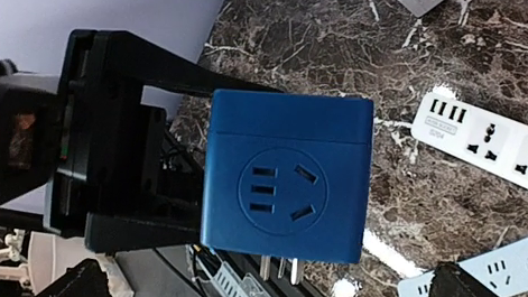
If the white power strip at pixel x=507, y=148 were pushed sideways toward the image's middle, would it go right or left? Left
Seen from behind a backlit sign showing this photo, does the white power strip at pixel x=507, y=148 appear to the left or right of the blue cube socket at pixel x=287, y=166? Left
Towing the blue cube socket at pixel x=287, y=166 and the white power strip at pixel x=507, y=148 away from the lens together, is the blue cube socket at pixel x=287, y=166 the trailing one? Yes
